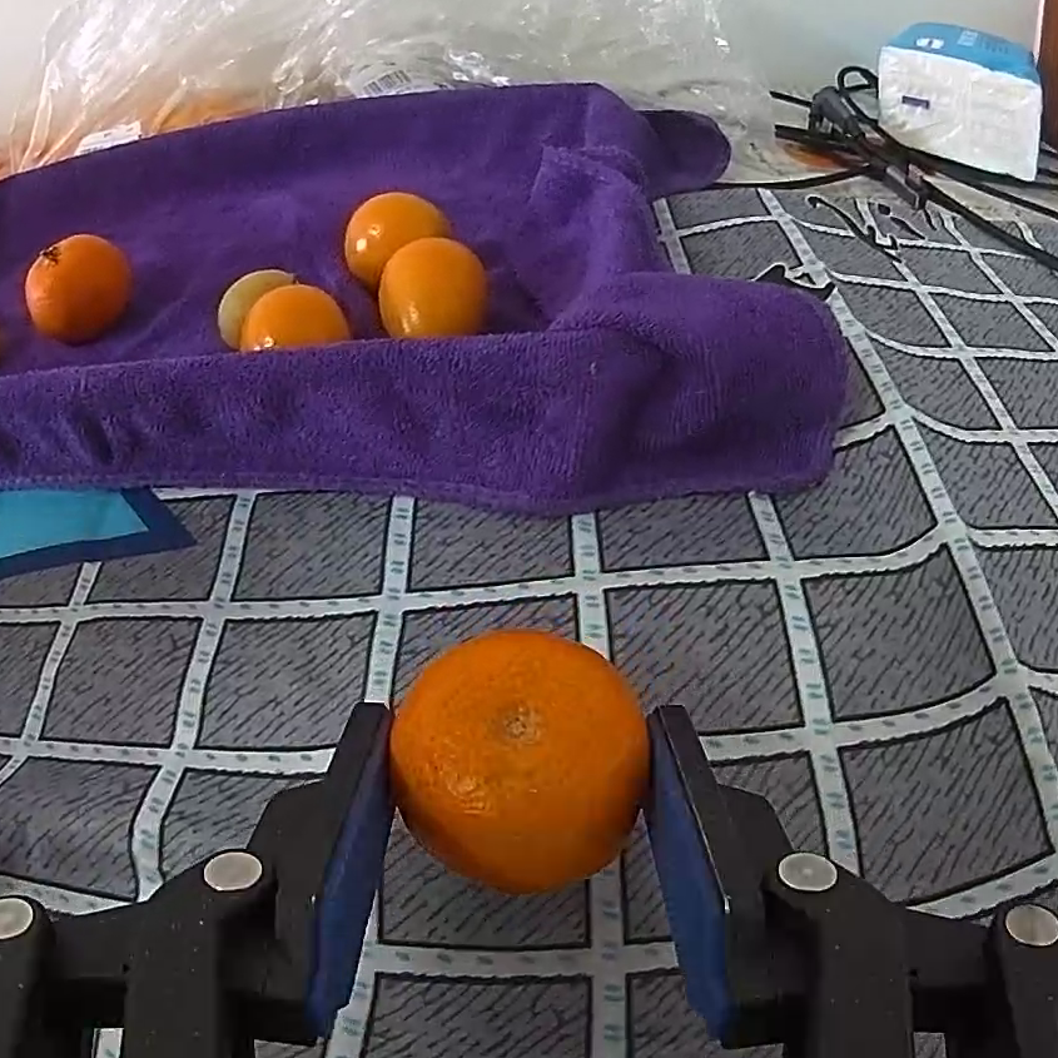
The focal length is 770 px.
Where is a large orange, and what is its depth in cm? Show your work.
Position in the image: (521, 748)
Opposite edges: (395, 712), (640, 804)
Apparent span = sqrt((640 - 395)^2 + (804 - 712)^2) = 262 px
Actual span ≈ 3.7 cm
Distance = focal length * actual span / apparent span = 770 * 3.7 / 262 = 10.9 cm
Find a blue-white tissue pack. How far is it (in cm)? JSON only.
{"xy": [959, 92], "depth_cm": 29.4}
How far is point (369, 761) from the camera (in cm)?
10.1
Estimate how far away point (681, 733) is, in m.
0.11
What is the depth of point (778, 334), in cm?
16.2
